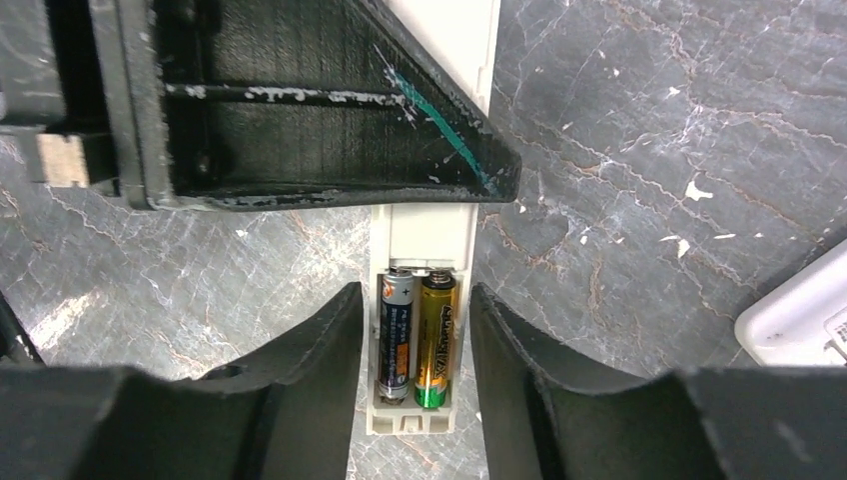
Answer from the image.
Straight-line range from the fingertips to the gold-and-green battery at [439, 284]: 1.1 inches.
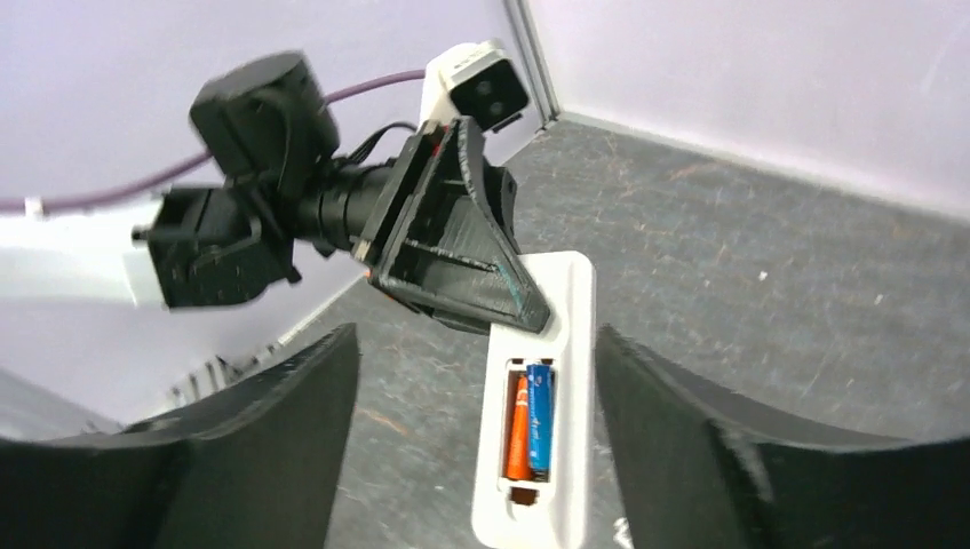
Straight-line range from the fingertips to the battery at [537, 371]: 2.7 inches.
